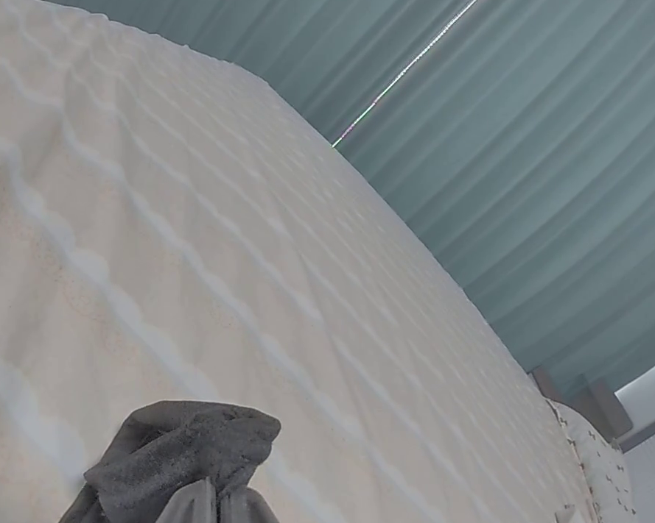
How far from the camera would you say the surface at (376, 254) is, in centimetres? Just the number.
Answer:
63.1
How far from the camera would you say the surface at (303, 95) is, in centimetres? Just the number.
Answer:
146.0
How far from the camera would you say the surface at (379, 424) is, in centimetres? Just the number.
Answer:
30.0
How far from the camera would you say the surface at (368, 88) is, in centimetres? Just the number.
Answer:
142.3
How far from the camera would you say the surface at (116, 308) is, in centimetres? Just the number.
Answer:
17.2
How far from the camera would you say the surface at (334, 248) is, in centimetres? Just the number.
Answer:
48.5
